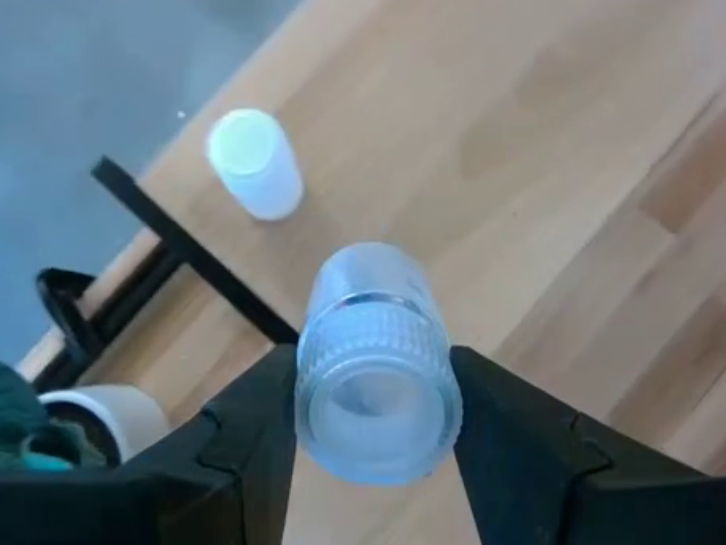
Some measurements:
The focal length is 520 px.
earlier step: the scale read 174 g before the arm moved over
Query: From where this photo was taken, how far away is the white bottle seen at (377,371)? [m] Reply in plain English.
Result: It's about 0.09 m away.
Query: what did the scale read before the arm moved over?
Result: it read 174 g.
Query: Depth of the point at (304,366) from the viewer? [m] Reply in plain English.
Result: About 0.10 m from the camera.
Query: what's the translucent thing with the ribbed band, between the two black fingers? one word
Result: bottle
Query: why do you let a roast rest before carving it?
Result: resting helps the meat hold onto its juices when you cut it.
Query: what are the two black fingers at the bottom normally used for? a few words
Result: gripping and picking things up
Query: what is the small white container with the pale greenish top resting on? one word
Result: table
